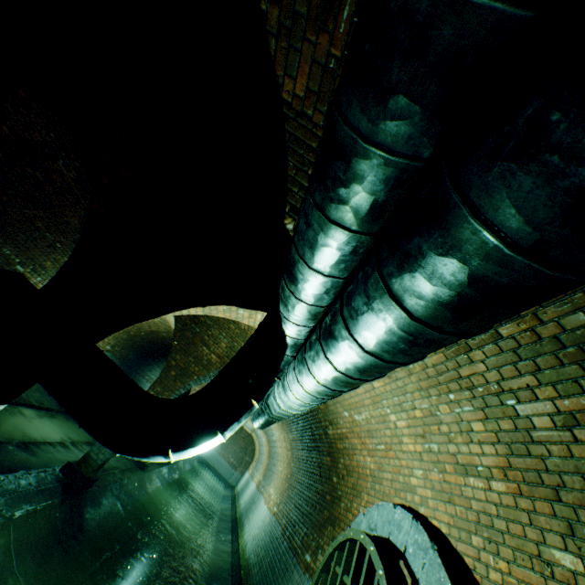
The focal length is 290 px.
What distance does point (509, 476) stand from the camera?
237 centimetres

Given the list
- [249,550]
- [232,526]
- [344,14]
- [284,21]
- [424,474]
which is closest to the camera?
[344,14]

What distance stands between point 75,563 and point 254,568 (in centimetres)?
516

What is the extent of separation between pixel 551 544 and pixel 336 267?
2.45 m

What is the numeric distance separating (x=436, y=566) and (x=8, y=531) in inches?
215

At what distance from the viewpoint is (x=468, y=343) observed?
2422 mm

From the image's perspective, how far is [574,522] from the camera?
1918mm

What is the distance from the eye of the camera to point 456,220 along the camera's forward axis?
88 centimetres

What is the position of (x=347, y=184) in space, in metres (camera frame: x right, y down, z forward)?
(0.27, -0.53, 1.42)

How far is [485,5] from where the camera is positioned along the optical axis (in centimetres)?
80

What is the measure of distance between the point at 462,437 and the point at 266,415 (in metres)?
4.06

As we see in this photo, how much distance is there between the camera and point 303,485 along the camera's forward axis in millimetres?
8609

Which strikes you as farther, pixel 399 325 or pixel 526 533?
pixel 526 533

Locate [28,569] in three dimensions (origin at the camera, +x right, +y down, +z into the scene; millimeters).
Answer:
(-3712, 3892, 4117)

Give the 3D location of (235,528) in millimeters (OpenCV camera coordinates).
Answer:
(-2609, 10792, 13359)

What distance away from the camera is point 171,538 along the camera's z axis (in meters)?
9.12

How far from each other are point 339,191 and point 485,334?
1683 mm

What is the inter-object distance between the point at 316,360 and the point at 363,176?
4.82 ft

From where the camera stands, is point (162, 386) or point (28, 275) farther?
point (28, 275)

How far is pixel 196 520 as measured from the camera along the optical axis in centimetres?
1265

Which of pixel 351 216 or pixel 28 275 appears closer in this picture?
pixel 351 216

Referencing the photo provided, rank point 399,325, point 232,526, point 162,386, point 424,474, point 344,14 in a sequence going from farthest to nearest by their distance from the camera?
point 232,526 → point 162,386 → point 424,474 → point 344,14 → point 399,325

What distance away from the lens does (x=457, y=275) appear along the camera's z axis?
962 millimetres
